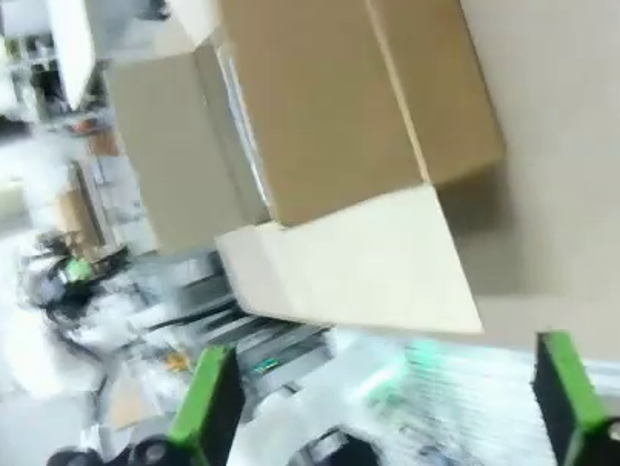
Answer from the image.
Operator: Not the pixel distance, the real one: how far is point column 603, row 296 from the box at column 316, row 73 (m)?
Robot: Approximately 0.301 metres
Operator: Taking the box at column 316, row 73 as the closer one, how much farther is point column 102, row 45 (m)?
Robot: Approximately 1.230 metres
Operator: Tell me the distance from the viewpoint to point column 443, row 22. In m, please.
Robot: Approximately 0.433 metres
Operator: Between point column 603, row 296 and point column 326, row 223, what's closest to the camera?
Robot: Point column 603, row 296
